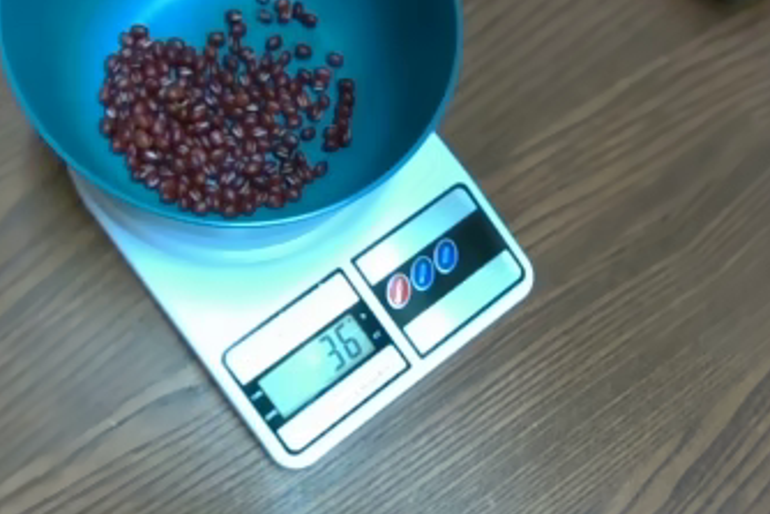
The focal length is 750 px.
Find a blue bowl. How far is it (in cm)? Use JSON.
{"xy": [58, 5], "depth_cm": 28.9}
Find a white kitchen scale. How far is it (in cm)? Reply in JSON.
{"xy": [450, 328], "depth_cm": 34.4}
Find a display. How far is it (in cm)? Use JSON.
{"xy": [335, 346], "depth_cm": 33.1}
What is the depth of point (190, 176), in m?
0.31
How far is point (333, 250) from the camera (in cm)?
33.5
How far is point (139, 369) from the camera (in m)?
0.34
